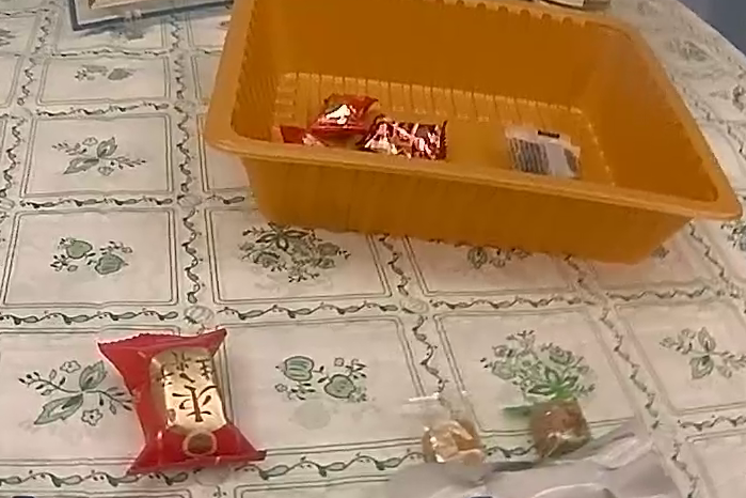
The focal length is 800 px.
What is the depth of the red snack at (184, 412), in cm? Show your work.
True span ≈ 5.2 cm
Edges: (167, 335), (197, 467)
Span in pixels = √((197 - 167)² + (467 - 335)²) = 135 px
Depth = focal length · true span / span in pixels = 800 · 5.2 / 135 = 30.8 cm
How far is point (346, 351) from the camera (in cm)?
34.9
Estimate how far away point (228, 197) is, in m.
0.43
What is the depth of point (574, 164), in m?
0.43
